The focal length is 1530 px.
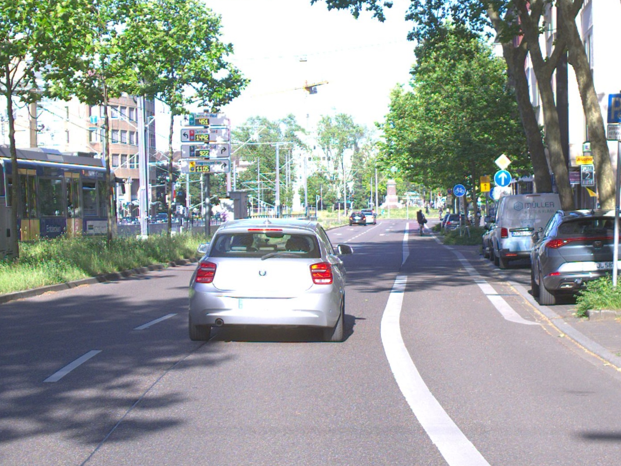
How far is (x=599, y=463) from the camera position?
945 cm

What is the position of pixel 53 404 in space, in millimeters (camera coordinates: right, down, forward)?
(-1972, 1305, 11755)

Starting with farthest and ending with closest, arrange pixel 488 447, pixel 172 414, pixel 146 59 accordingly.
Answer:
pixel 146 59, pixel 172 414, pixel 488 447

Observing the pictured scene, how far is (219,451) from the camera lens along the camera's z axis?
9651 mm

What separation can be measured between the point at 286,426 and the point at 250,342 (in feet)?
20.4

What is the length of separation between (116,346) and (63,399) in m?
4.62

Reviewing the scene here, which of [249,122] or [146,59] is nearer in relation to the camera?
[146,59]

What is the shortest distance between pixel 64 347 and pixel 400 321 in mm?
5898

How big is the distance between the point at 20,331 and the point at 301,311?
4246mm

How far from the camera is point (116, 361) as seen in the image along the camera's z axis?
49.8 feet

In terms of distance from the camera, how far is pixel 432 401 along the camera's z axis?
12.3 m

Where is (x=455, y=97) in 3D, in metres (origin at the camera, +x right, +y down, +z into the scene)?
(7.24, -6.75, 76.81)

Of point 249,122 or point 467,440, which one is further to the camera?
point 249,122

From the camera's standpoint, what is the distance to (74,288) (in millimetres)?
28671

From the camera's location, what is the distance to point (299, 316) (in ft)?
53.9

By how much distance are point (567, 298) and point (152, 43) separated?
63.7 feet

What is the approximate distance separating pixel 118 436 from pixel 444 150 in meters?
67.4

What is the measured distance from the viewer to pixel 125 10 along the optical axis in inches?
1583

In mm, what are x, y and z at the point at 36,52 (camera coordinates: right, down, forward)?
(-5356, -3497, 29893)

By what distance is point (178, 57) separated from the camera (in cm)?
4888

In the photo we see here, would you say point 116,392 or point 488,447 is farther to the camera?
point 116,392

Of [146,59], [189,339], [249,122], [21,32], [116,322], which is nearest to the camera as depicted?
[189,339]

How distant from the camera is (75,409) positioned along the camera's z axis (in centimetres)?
1149
